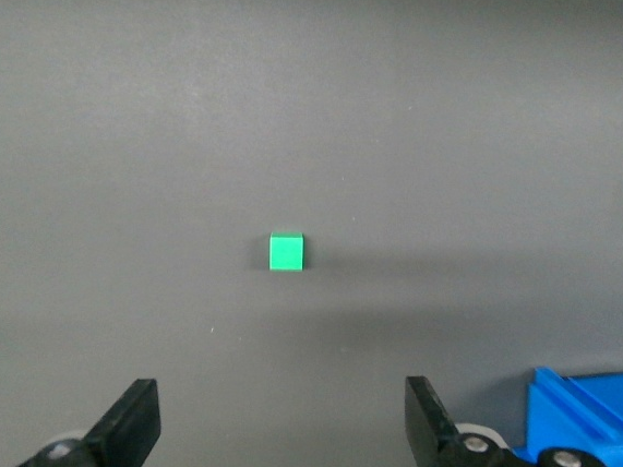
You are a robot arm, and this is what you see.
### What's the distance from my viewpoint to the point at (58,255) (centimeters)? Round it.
46

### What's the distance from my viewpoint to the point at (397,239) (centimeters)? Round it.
49

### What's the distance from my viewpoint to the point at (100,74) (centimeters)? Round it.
44

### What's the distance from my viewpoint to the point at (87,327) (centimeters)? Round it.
48

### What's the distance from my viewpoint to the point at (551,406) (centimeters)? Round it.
47

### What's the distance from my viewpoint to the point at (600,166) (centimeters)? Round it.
49

